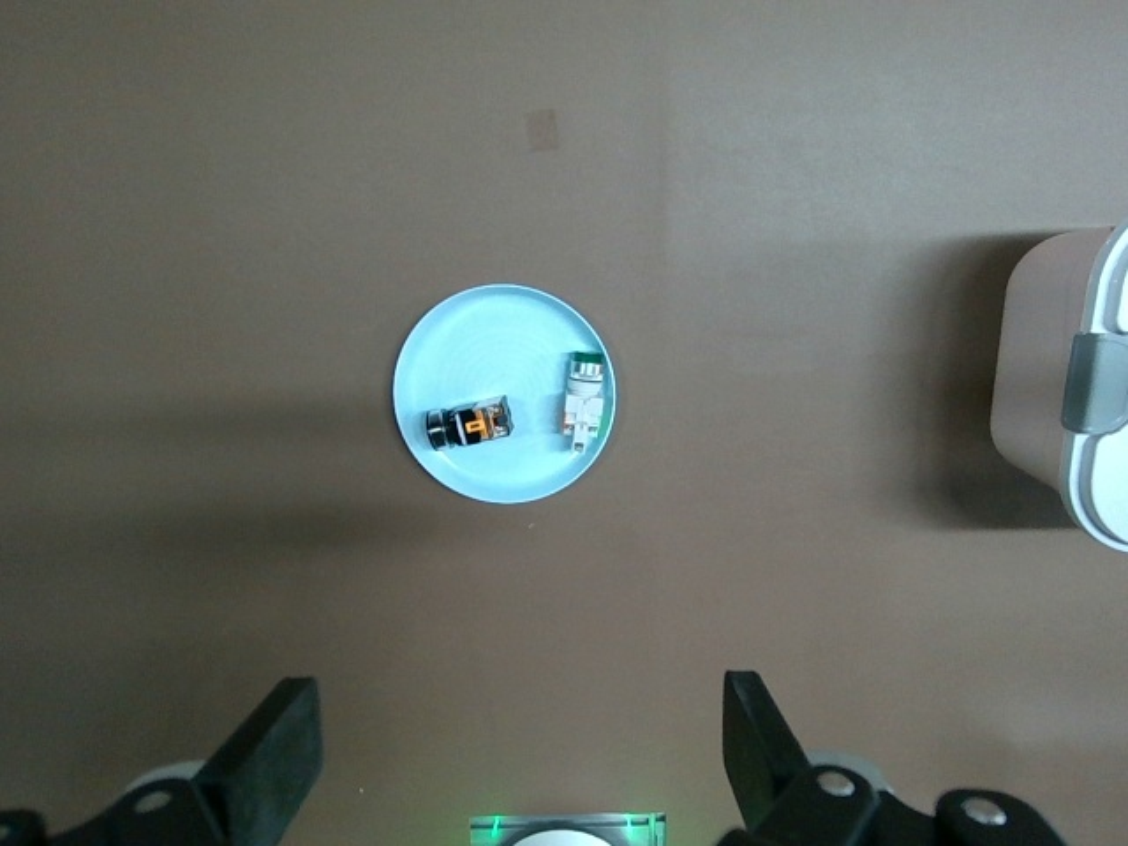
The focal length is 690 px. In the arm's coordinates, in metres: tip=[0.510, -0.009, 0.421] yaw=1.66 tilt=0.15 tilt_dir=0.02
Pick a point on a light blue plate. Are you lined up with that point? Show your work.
Light blue plate: pixel (497, 342)
Where the gripper would land: (562, 384)
Offset right in the image ≈ -0.054 m
Offset up in the image ≈ 0.036 m
Image right, in the arm's axes = (cos(yaw), sin(yaw)) = (cos(1.66), sin(1.66)) = (-0.089, 0.996)
Image up, in the arm's axes = (-sin(yaw), cos(yaw)) = (-0.996, -0.089)
Move = offset right × image right + offset up × image up = -0.054 × (-0.089, 0.996) + 0.036 × (-0.996, -0.089) = (-0.031, -0.057) m
Target = tip + move = (0.510, -0.009) + (-0.031, -0.057) = (0.479, -0.066) m
Length of the move = √((-0.031)² + (-0.057)²) = 0.065 m
Lined up (within 0.02 m)? 0.065 ≥ 0.02, so no
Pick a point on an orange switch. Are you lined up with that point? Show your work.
Orange switch: pixel (469, 427)
Where the gripper would land: (562, 384)
Offset right in the image ≈ -0.077 m
Offset up in the image ≈ -0.029 m
Image right, in the arm's axes = (cos(yaw), sin(yaw)) = (cos(1.66), sin(1.66)) = (-0.089, 0.996)
Image up, in the arm's axes = (-sin(yaw), cos(yaw)) = (-0.996, -0.089)
Move = offset right × image right + offset up × image up = -0.077 × (-0.089, 0.996) + (-0.029) × (-0.996, -0.089) = (0.036, -0.074) m
Target = tip + move = (0.510, -0.009) + (0.036, -0.074) = (0.546, -0.083) m
Length of the move = √(0.036² + (-0.074)²) = 0.082 m
Lined up (within 0.02 m)? 0.082 ≥ 0.02, so no
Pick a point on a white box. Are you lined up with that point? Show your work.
White box: pixel (1097, 379)
Where the gripper would land: (562, 384)
Offset right in the image ≈ 0.341 m
Offset up in the image ≈ 0.025 m
Image right, in the arm's axes = (cos(yaw), sin(yaw)) = (cos(1.66), sin(1.66)) = (-0.089, 0.996)
Image up, in the arm's axes = (-sin(yaw), cos(yaw)) = (-0.996, -0.089)
Move = offset right × image right + offset up × image up = 0.341 × (-0.089, 0.996) + 0.025 × (-0.996, -0.089) = (-0.055, 0.337) m
Target = tip + move = (0.510, -0.009) + (-0.055, 0.337) = (0.455, 0.328) m
Length of the move = √((-0.055)² + 0.337²) = 0.341 m
Lined up (within 0.02 m)? 0.341 ≥ 0.02, so no
